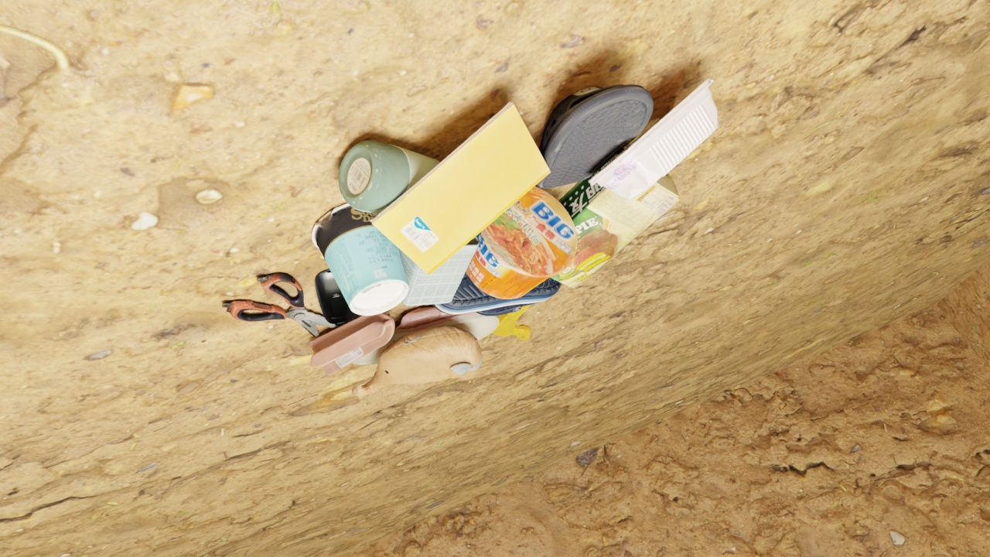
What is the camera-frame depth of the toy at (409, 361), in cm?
118.3
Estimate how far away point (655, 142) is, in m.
0.90
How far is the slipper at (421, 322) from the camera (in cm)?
123.9
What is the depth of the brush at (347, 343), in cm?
114.0
